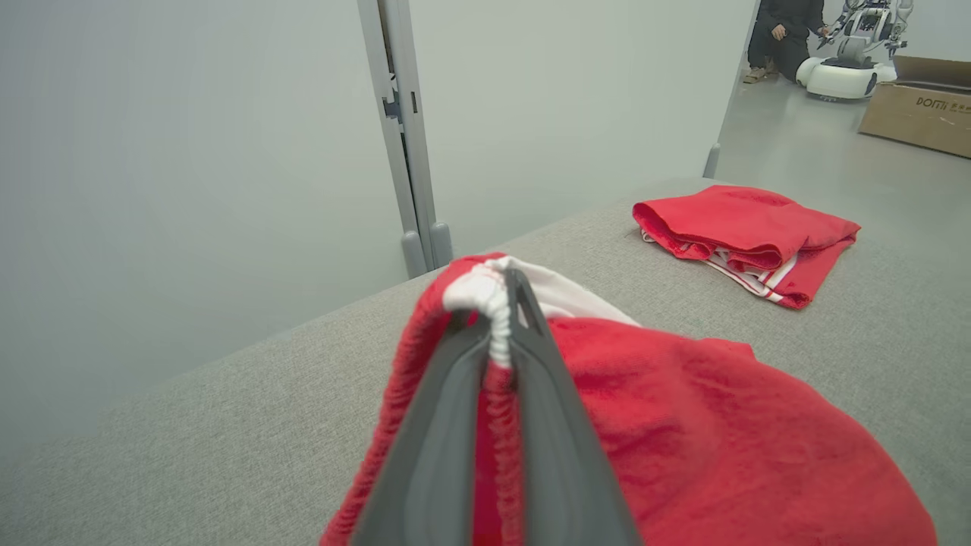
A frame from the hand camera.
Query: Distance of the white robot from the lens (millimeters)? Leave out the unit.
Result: 2537
